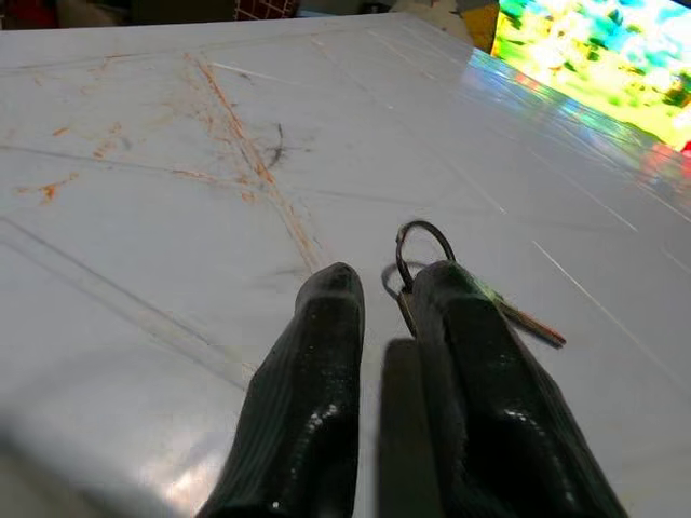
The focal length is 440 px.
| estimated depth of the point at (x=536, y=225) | 8.3 inches |
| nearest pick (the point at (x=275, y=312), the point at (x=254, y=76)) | the point at (x=275, y=312) |
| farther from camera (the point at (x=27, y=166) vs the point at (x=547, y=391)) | the point at (x=27, y=166) |
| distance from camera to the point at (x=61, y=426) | 3.0 inches |
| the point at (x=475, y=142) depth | 11.2 inches |
